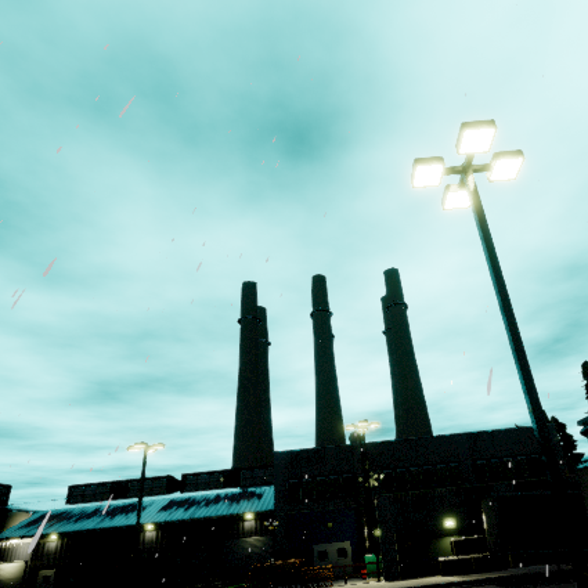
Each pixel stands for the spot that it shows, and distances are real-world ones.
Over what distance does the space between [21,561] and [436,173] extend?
51.1 m

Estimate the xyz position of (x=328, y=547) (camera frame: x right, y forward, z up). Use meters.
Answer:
(2.97, 34.50, -20.34)

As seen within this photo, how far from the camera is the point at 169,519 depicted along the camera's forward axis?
127ft

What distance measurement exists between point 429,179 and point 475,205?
4.26ft

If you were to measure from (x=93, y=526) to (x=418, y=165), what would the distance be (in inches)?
1674

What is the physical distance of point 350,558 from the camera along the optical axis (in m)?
33.9

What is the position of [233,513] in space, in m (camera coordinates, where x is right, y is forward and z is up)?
(-4.92, 37.95, -18.84)

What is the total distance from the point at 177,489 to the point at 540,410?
1997 inches

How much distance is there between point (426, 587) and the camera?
22.0 m

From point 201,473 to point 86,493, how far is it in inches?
481

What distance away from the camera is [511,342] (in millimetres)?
7623

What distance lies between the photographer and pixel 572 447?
58.7 metres

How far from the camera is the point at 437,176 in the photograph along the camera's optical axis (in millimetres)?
9812

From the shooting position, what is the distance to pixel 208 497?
43.5 meters

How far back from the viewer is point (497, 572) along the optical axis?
79.0 ft

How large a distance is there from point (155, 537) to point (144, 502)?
3.40 metres

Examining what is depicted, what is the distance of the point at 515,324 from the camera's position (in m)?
7.70

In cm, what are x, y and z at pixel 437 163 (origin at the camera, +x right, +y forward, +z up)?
(320, 947, 284)
